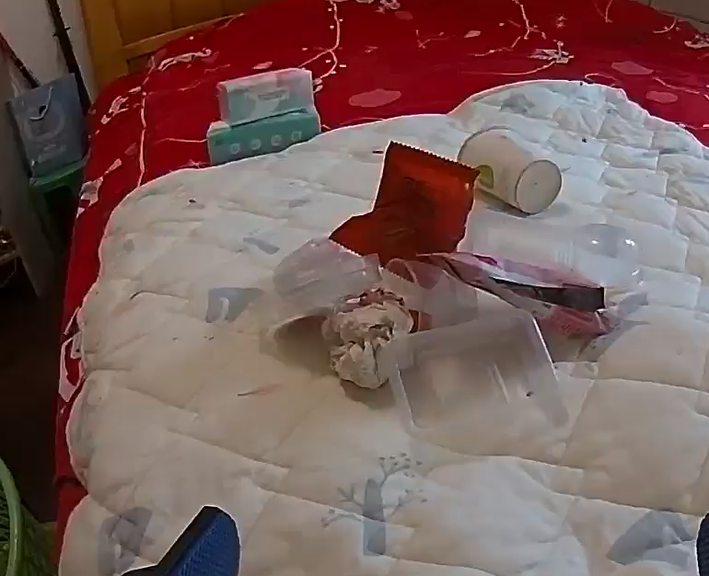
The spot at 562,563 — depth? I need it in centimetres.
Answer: 22.5 cm.
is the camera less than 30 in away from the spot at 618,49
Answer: No
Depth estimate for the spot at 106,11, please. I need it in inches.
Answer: Somewhere near 62.5 in.
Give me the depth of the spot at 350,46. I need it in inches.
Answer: Looks like 52.9 in.
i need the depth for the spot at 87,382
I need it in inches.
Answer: Depth: 15.7 in.
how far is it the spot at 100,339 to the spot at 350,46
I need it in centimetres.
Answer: The distance is about 113.0 cm.
